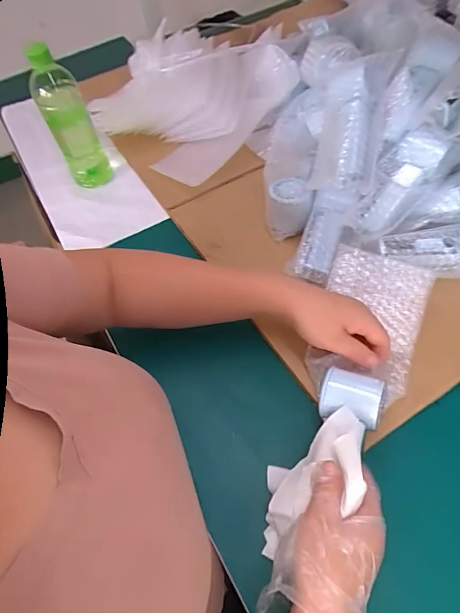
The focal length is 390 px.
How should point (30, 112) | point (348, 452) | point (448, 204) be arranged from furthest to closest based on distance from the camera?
point (30, 112) > point (448, 204) > point (348, 452)

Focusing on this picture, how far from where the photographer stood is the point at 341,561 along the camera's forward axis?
305 mm

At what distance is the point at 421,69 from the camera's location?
49.9cm

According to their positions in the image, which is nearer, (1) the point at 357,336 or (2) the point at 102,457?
(2) the point at 102,457

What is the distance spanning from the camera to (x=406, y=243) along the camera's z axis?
1.637ft

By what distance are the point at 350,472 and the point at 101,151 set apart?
596 mm

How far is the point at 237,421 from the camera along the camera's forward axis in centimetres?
45.6

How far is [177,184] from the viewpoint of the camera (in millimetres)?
605

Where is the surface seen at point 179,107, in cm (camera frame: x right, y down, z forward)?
(-8.4, -32.8, 64.1)

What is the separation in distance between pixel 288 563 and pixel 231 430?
15.8 centimetres

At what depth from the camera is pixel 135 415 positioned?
0.299 m

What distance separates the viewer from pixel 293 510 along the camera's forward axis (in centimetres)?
36.4

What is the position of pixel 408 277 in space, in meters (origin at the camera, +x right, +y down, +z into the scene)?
(0.220, -0.036, 0.477)

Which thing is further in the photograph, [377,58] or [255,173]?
[255,173]

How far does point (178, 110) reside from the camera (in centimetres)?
64.2

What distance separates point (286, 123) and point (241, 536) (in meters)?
0.585

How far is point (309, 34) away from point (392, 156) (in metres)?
0.318

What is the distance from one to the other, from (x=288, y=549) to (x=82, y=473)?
183 mm

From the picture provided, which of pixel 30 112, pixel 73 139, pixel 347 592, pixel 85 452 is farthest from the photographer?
pixel 30 112

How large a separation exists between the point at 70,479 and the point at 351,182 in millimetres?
447

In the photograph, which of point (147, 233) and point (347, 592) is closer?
point (347, 592)

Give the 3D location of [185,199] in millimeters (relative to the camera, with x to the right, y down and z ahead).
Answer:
(-69, -166, 602)

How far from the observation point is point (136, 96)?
0.671 meters
